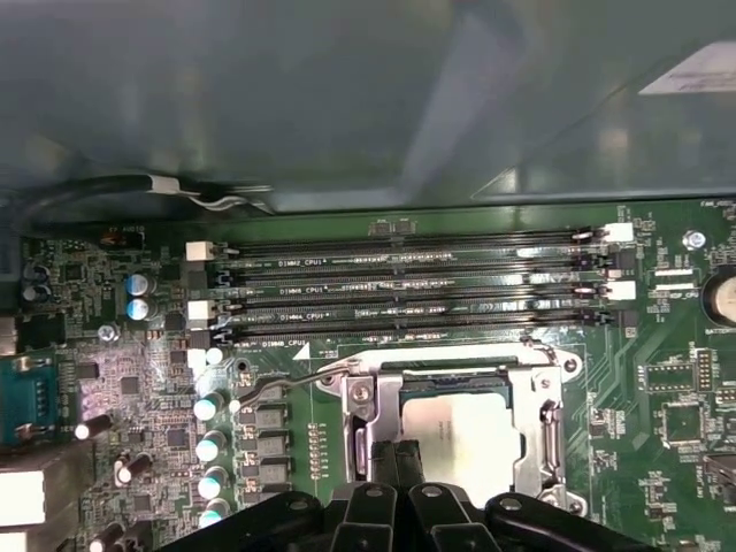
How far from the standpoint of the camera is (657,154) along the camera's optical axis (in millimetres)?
117

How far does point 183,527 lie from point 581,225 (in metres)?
0.19

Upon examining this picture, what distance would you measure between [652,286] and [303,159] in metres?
0.15

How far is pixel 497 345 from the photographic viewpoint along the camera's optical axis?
175mm

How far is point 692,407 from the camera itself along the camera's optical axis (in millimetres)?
179

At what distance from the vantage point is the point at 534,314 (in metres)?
0.17

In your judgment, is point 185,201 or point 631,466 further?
point 631,466

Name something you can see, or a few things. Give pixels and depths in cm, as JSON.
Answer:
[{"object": "cpu", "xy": [472, 420], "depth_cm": 16.9}]

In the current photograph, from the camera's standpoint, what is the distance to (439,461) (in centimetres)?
16.9

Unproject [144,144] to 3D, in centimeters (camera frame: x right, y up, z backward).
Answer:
(-4.9, 3.0, -9.9)

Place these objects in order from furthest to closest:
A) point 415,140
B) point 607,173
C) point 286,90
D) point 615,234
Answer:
point 615,234
point 607,173
point 415,140
point 286,90

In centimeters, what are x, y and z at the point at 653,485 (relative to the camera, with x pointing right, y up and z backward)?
(11.4, -8.1, -17.9)

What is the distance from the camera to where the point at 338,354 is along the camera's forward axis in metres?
0.17

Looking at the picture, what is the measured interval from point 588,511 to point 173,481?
0.16m

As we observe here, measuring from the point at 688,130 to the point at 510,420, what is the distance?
11.3 centimetres

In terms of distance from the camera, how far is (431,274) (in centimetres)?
17.5

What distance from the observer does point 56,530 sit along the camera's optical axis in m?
0.16

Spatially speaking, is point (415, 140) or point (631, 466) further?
point (631, 466)
